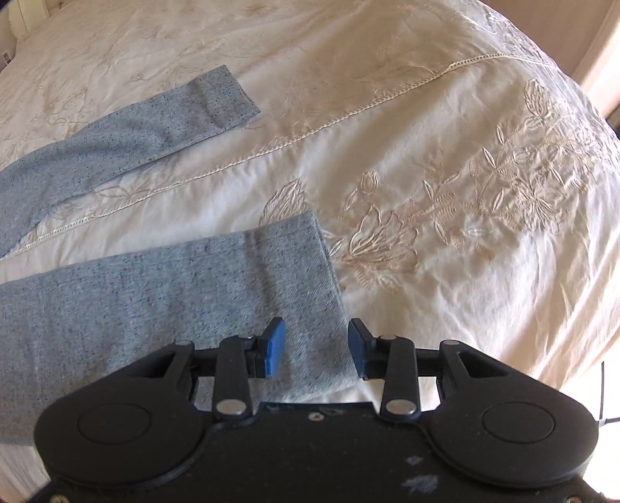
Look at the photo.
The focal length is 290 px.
In this photo, of the spot at (459, 127) and the spot at (228, 82), the more distant one is the spot at (228, 82).
Relative to the camera, the spot at (380, 351) sits at a depth of 9 centimetres.
The depth of the spot at (331, 302) is 21 centimetres.
